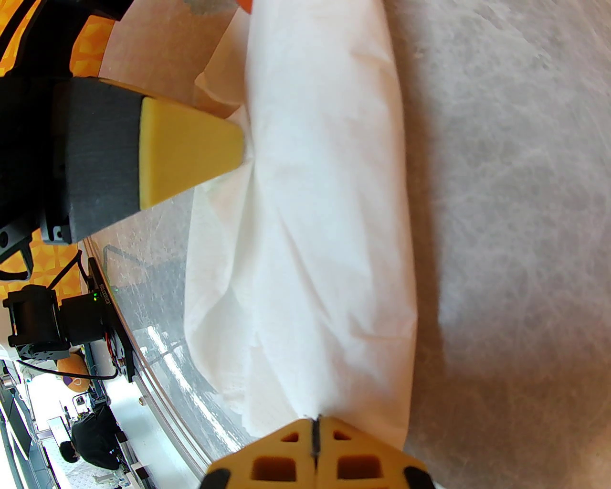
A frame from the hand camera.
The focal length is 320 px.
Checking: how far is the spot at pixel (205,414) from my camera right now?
7.2 inches
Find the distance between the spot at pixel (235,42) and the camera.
4.3 inches
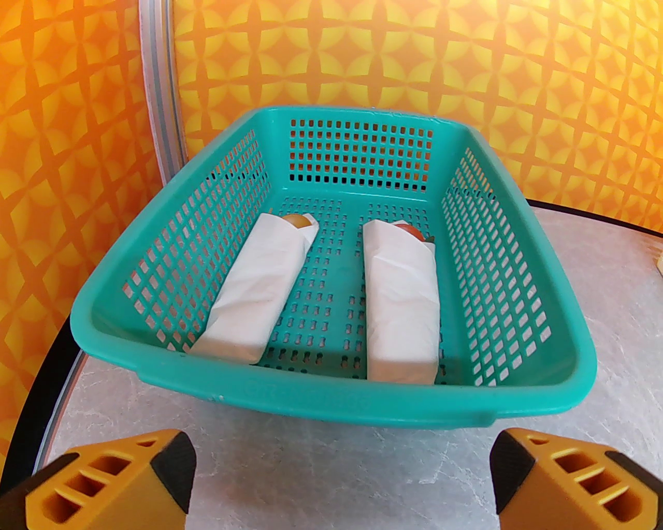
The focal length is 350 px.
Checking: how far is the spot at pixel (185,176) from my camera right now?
9.4 inches
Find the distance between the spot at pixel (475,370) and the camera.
8.7 inches
